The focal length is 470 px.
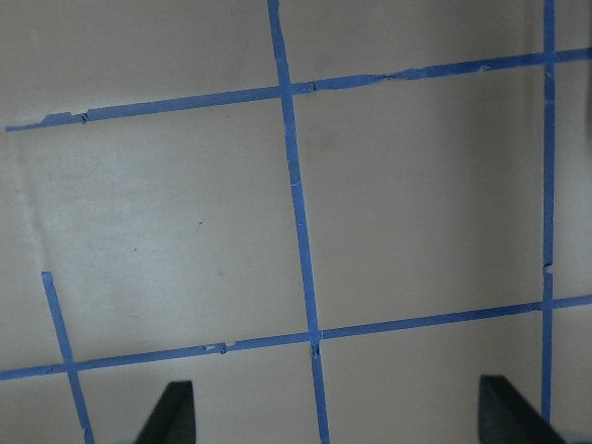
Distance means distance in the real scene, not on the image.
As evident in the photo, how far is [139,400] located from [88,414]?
56 millimetres

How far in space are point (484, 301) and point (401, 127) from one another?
0.20 metres

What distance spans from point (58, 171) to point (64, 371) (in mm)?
203

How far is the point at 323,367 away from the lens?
18.94 inches

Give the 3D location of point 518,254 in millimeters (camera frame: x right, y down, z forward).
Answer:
(219, 32, 459)

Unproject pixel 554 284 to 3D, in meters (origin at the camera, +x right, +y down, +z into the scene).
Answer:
(0.259, 0.062, 0.468)

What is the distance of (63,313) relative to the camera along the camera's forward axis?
1.500 ft

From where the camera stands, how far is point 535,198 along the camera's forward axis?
44.6 centimetres

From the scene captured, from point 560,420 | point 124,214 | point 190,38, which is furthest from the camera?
point 560,420

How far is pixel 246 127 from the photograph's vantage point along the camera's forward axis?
0.42 meters

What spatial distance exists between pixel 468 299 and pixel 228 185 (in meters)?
0.26

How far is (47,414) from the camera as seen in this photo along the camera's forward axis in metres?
0.48

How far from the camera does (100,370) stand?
473mm

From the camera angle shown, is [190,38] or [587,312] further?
[587,312]

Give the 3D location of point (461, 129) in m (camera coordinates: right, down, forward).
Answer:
(0.151, -0.084, 0.428)

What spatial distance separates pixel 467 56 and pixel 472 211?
0.14 metres

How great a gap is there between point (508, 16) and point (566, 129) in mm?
116

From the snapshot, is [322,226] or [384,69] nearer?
[384,69]

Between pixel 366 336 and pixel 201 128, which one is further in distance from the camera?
pixel 366 336

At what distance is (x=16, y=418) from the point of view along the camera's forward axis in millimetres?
483

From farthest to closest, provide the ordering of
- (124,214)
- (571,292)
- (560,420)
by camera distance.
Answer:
(560,420) → (571,292) → (124,214)

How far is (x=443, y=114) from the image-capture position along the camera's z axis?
424 mm

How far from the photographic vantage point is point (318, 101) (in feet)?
1.37
